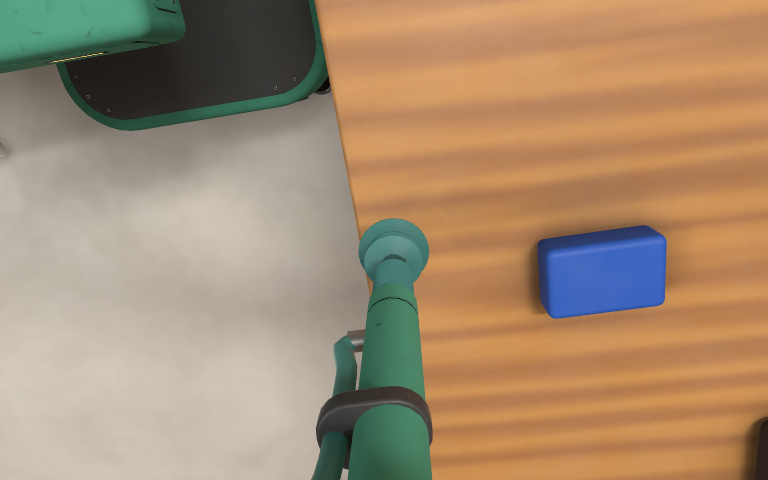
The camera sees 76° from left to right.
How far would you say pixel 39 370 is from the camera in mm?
1419

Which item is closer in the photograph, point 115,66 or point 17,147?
point 115,66

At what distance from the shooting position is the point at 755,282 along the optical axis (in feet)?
0.90

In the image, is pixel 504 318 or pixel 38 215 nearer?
pixel 504 318

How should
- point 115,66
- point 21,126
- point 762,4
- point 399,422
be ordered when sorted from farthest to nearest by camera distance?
point 21,126 > point 115,66 > point 762,4 > point 399,422

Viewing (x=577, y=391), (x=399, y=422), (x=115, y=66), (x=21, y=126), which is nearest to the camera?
(x=399, y=422)

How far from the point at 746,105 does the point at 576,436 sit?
21.0 centimetres

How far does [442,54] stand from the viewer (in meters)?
0.24

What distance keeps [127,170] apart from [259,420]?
0.79m

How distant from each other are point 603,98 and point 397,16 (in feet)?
0.35

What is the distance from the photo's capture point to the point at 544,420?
309mm

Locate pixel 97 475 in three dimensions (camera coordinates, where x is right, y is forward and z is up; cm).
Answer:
(-89.4, 154.7, -73.5)

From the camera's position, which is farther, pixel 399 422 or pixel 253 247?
pixel 253 247

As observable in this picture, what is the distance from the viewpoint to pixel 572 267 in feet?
0.82

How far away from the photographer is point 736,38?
0.23m

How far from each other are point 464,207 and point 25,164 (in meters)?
1.34

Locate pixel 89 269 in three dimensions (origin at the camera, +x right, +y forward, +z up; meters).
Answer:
(-0.777, 1.308, -0.078)

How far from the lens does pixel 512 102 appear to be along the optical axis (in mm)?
245

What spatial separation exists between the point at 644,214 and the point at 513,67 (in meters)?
0.10

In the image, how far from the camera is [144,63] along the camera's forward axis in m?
0.88

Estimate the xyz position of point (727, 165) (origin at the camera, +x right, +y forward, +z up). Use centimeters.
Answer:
(17.5, 25.3, 3.8)

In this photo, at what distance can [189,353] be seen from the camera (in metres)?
1.39

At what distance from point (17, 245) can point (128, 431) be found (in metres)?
0.62
